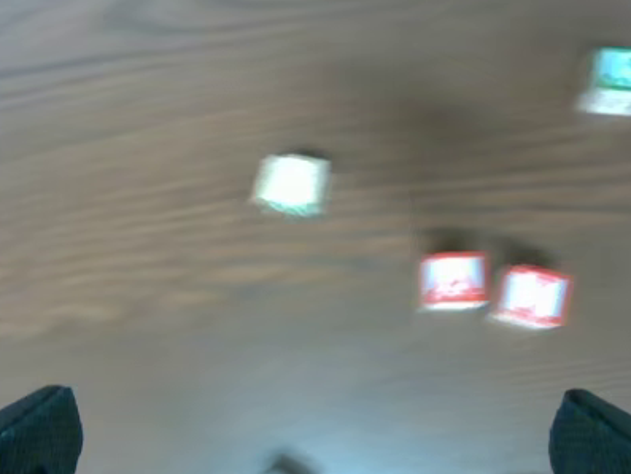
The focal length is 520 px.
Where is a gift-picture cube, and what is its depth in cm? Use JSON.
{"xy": [622, 93], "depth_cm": 31.1}
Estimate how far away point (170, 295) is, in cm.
36.7
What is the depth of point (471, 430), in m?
0.311
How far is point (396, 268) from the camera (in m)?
0.341
